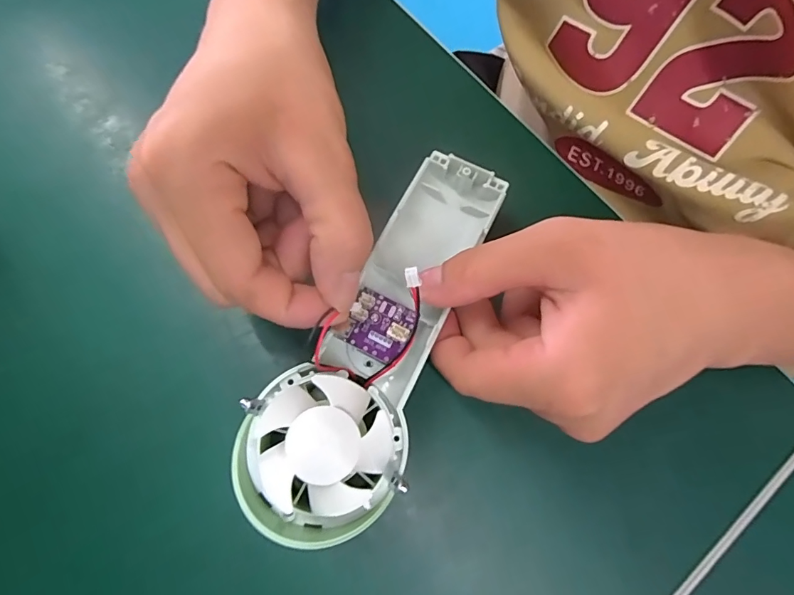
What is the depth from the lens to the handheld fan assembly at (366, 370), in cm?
19.0
